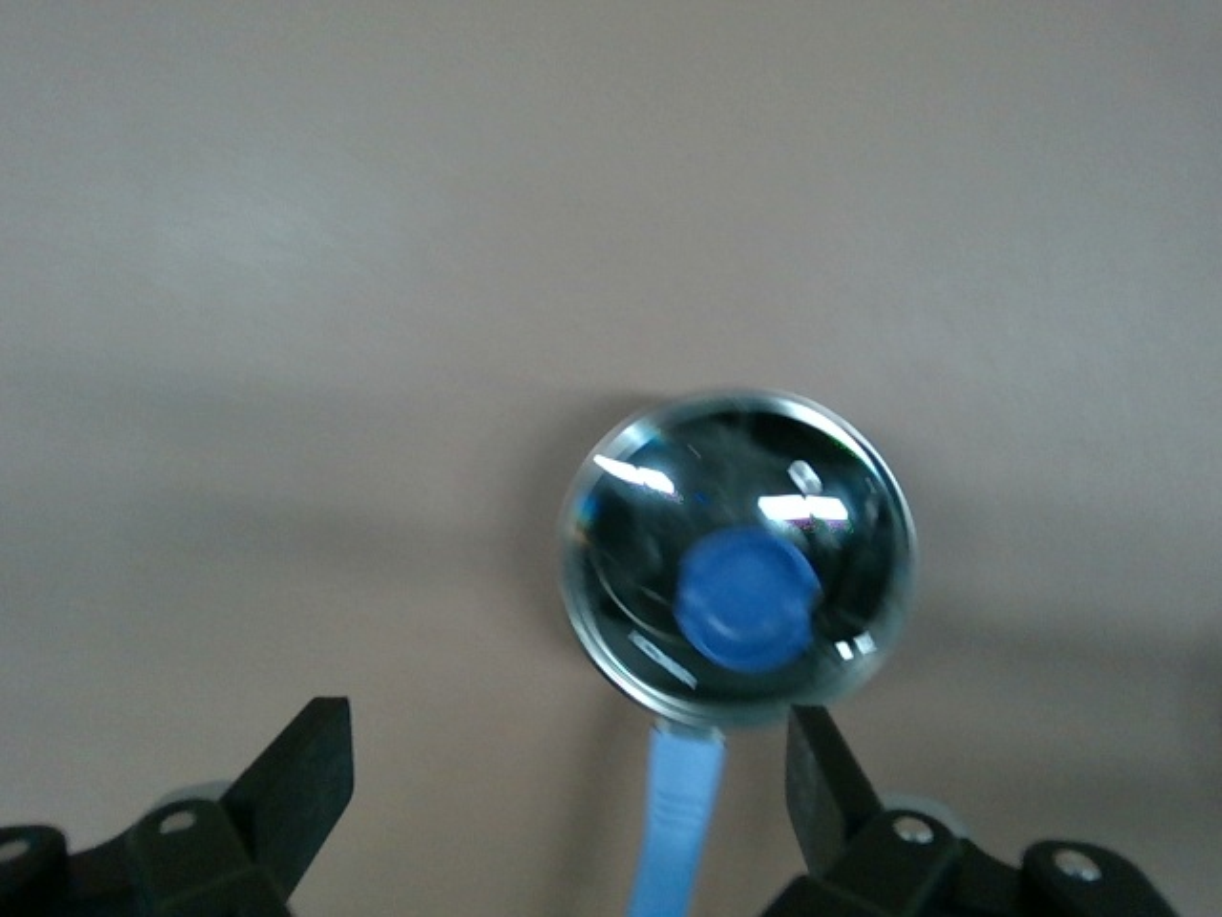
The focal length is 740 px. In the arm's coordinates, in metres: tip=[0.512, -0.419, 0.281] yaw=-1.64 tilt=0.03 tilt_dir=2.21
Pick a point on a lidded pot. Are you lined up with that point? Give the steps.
Lidded pot: at (631, 574)
Spot straight below the gripper: (605, 546)
Error right in the image ≈ 0.013 m
Error up in the image ≈ -0.015 m
Image right, in the arm's axes = (cos(yaw), sin(yaw)) = (cos(-1.64), sin(-1.64)) = (-0.069, -0.998)
Image up, in the arm's axes = (-sin(yaw), cos(yaw)) = (0.998, -0.069)
Move = error right · image right + error up · image up = 0.013 · (-0.069, -0.998) + (-0.015) · (0.998, -0.069) = (-0.016, -0.012) m
Target = tip + move = (0.512, -0.419) + (-0.016, -0.012) = (0.496, -0.431) m
Distance to move = √((-0.016)² + (-0.012)²) = 0.02000 m
Lined up (within 0.02 m)? 0.02000 ≥ 0.02, so no
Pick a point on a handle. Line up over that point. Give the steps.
Handle: at (680, 822)
Spot straight below the gripper: (605, 546)
Error right in the image ≈ 0.037 m
Error up in the image ≈ -0.145 m
Image right, in the arm's axes = (cos(yaw), sin(yaw)) = (cos(-1.64), sin(-1.64)) = (-0.069, -0.998)
Image up, in the arm's axes = (-sin(yaw), cos(yaw)) = (0.998, -0.069)
Move = error right · image right + error up · image up = 0.037 · (-0.069, -0.998) + (-0.145) · (0.998, -0.069) = (-0.147, -0.027) m
Target = tip + move = (0.512, -0.419) + (-0.147, -0.027) = (0.365, -0.446) m
Distance to move = √((-0.147)² + (-0.027)²) = 0.149 m
Lined up already (within 0.02 m)? 0.149 ≥ 0.02, so no
